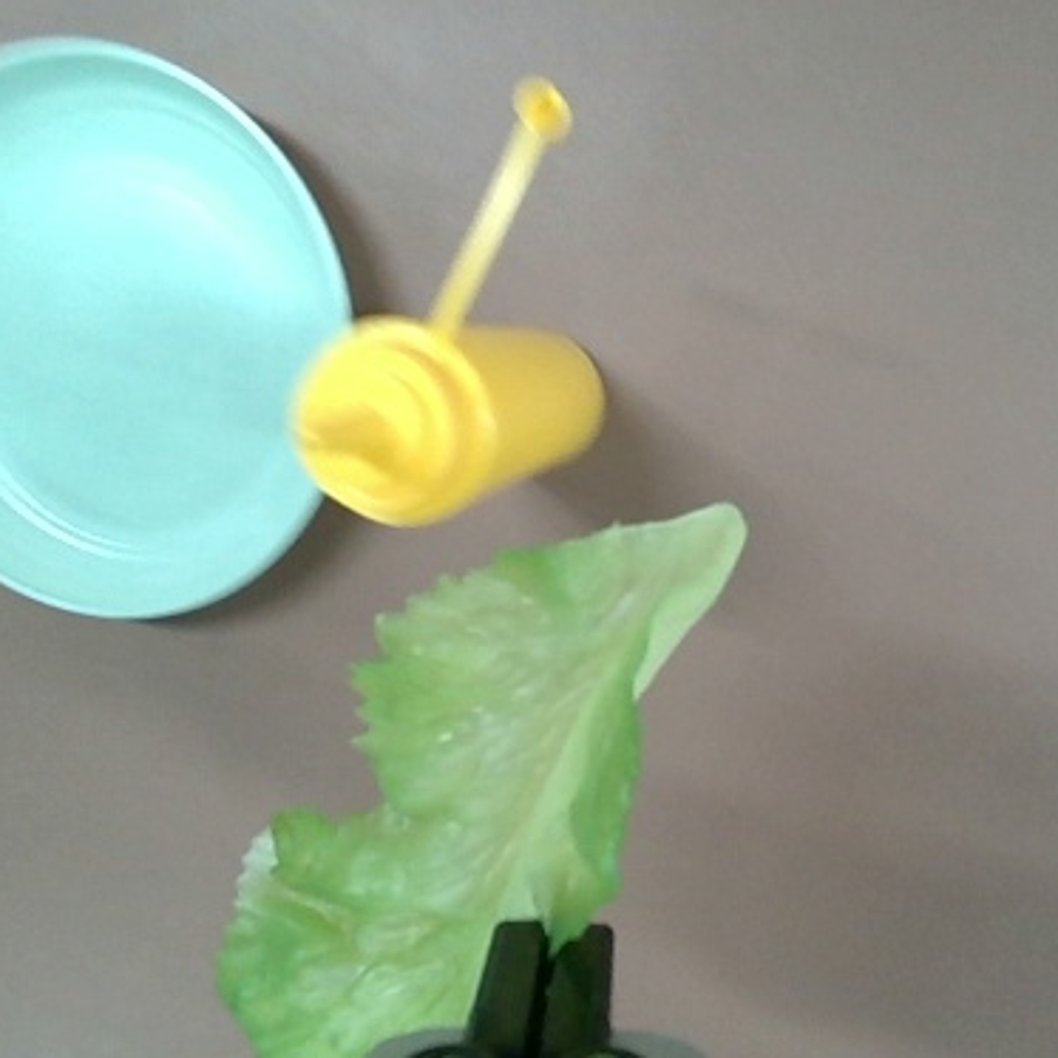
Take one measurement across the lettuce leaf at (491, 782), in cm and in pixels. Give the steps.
Real size ≈ 4.7 cm
Edges: (364, 710), (618, 854)
Size in pixels = √((618 − 364)² + (854 − 710)²) = 292 px
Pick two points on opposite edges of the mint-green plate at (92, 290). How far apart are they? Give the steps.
Real size ≈ 19.9 cm
Edges: (42, 600), (132, 49)
Size in pixels = √((132 − 42)² + (600 − 49)²) = 558 px
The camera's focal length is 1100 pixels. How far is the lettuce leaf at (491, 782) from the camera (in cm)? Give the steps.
Depth = focal length × real size ÷ size in pixels = 1100 × 4.7 ÷ 292 = 17.7 cm
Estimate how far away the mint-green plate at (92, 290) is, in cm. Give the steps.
Depth = focal length × real size ÷ size in pixels = 1100 × 19.9 ÷ 558 = 39.2 cm
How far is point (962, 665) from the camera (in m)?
0.383
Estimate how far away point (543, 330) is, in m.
0.384
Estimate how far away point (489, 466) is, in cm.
26.9
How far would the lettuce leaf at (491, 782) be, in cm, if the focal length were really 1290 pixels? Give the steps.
Depth = focal length × real size ÷ size in pixels = 1290 × 4.7 ÷ 292 = 20.8 cm
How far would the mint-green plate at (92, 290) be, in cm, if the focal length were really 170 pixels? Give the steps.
Depth = focal length × real size ÷ size in pixels = 170 × 19.9 ÷ 558 = 6.1 cm
